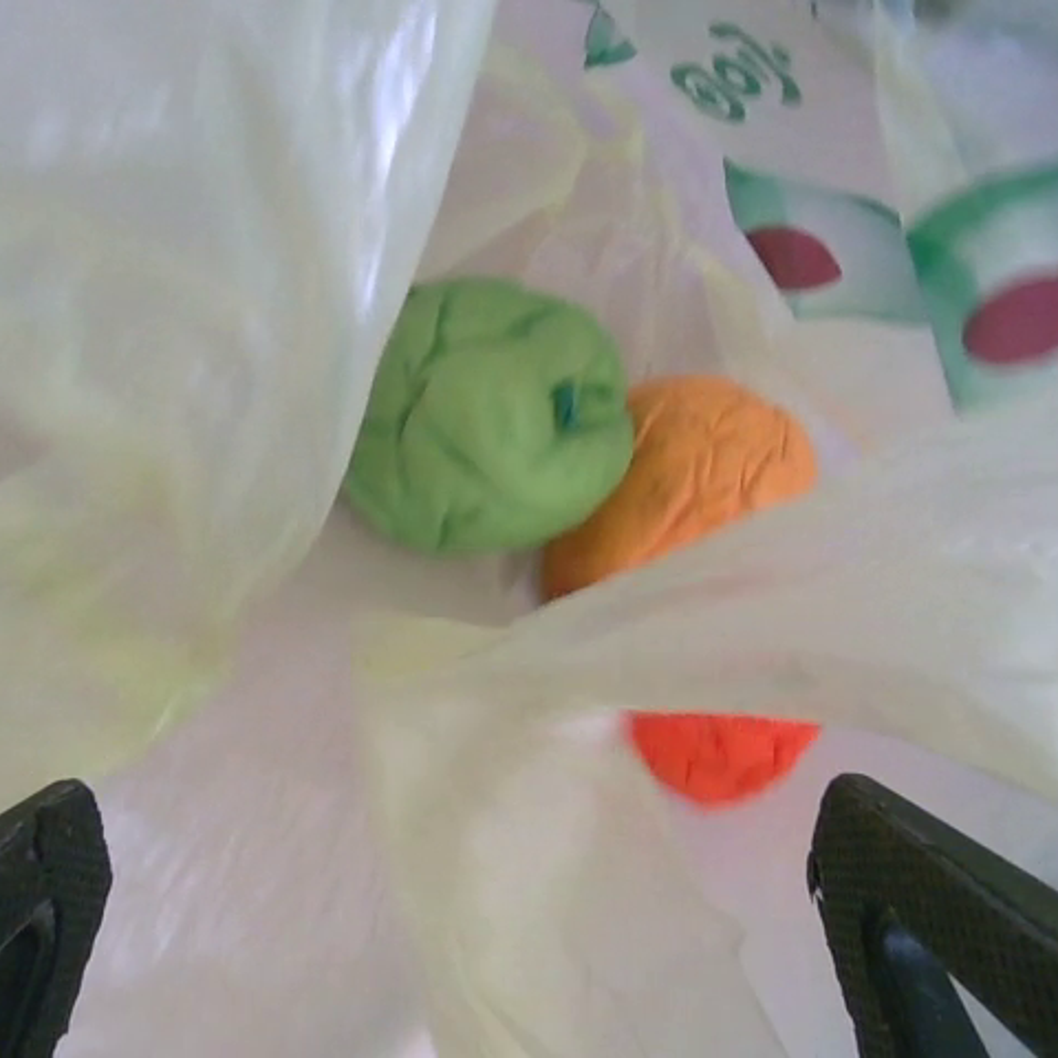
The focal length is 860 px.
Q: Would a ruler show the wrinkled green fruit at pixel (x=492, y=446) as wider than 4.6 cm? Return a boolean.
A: True
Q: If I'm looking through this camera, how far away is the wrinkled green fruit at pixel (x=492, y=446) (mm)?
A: It's roughly 185 mm from the lens.
